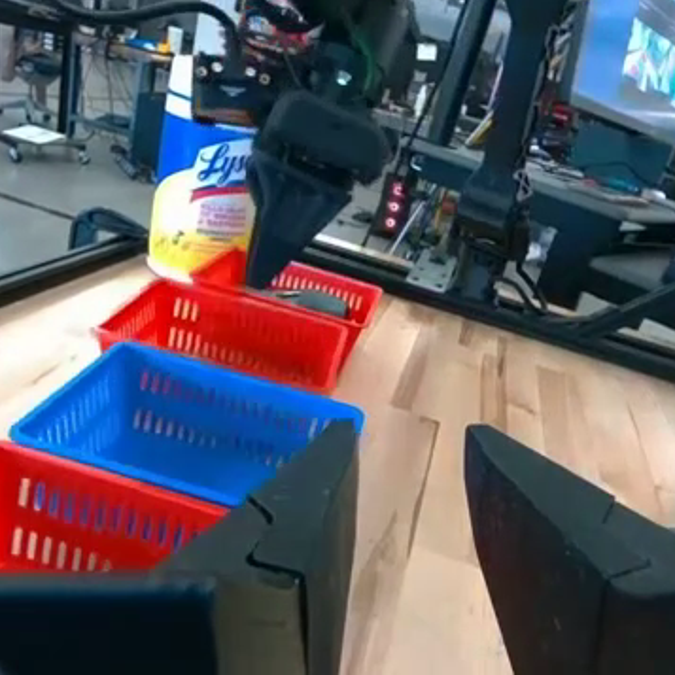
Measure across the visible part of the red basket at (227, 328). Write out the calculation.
True size ~ 15.5 cm
Opposite edges: (120, 311), (340, 355)
Size in the image = sqrt((340 - 120)**2 + (355 - 311)**2) = 224 px
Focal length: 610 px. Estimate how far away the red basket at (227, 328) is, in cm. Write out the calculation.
Distance from the camera = focal length * true size / size in the image = 610 * 15.5 / 224 = 42.2 cm
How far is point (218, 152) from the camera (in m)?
0.48
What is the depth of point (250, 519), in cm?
7.0
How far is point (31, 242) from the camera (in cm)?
260.0
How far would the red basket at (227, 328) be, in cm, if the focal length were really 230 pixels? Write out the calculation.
Distance from the camera = focal length * true size / size in the image = 230 * 15.5 / 224 = 15.9 cm
